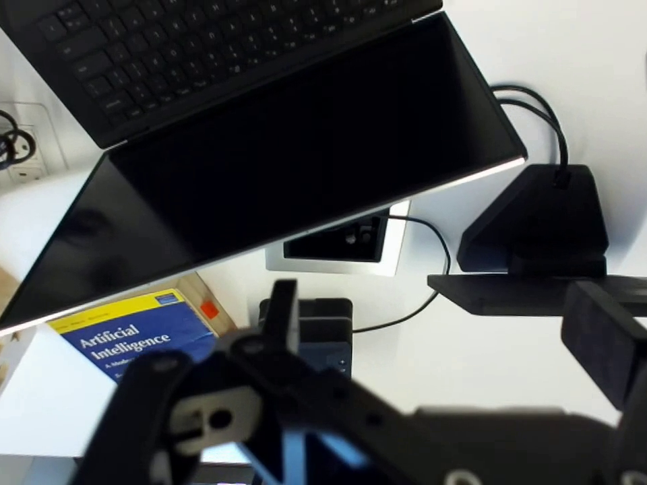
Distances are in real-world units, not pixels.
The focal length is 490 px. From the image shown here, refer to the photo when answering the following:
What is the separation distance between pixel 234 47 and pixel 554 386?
26.47 inches

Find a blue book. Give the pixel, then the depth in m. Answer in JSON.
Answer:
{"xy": [150, 331], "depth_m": 0.561}

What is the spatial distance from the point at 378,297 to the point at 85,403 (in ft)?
1.683

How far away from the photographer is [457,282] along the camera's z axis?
49.3cm

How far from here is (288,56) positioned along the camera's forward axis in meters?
0.429

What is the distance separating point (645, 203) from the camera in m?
0.534

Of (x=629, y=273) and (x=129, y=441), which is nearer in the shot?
(x=129, y=441)

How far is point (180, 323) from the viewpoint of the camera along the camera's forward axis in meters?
0.555

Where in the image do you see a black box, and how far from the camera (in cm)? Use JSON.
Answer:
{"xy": [325, 337], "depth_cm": 57.9}

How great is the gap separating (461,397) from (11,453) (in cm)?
79.5

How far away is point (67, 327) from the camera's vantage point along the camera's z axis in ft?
1.817

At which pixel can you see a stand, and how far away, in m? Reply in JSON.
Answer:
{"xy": [534, 222], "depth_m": 0.527}

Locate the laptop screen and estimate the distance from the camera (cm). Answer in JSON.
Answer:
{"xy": [293, 147], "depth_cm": 34.3}

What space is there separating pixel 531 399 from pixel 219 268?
536mm

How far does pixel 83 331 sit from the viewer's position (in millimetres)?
558

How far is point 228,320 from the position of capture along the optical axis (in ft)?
2.080

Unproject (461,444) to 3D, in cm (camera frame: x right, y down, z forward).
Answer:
(2.4, 3.6, 8.7)

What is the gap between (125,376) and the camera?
0.345 ft

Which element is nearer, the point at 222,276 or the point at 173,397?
the point at 173,397

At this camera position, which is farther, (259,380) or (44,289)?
(44,289)

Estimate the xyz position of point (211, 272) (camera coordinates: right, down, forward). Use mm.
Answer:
(-135, 36, 602)
